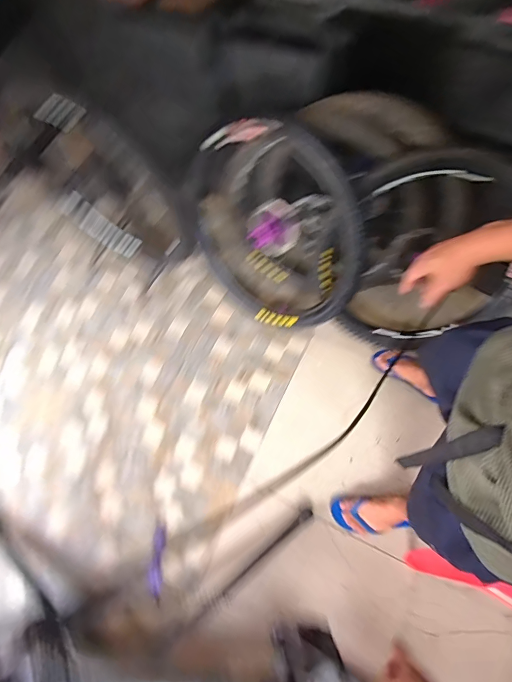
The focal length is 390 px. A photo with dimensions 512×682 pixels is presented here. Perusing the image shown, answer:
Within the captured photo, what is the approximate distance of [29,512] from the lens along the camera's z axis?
129.2 centimetres

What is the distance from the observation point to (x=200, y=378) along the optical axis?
1.51 meters

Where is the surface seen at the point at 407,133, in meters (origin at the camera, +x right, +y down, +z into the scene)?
(0.418, -0.575, 1.087)

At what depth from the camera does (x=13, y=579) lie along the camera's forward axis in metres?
1.18

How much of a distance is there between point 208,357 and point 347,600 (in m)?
0.91

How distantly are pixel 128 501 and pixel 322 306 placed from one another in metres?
0.93

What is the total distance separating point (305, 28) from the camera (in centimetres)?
112.1

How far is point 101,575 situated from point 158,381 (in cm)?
64.9

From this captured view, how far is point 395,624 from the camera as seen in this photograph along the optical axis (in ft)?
3.61

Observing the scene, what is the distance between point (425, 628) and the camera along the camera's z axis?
3.627ft

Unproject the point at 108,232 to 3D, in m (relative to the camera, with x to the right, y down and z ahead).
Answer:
(-0.620, -0.456, 1.655)

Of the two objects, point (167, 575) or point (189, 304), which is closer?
point (167, 575)

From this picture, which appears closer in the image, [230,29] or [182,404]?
[230,29]

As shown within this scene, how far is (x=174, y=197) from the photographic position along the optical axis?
1278 millimetres

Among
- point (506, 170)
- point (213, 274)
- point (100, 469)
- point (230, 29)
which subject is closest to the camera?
point (506, 170)

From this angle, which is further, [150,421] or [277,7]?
[150,421]

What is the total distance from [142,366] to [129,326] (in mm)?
178

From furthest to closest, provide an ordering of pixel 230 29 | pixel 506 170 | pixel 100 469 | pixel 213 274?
pixel 213 274 → pixel 100 469 → pixel 230 29 → pixel 506 170

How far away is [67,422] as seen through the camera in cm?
142.9

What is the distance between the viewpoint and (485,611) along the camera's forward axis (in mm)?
1117

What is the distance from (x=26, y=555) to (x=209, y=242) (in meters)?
1.23

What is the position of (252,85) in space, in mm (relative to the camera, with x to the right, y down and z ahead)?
(-10, -817, 1255)

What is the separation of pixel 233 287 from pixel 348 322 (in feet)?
1.57
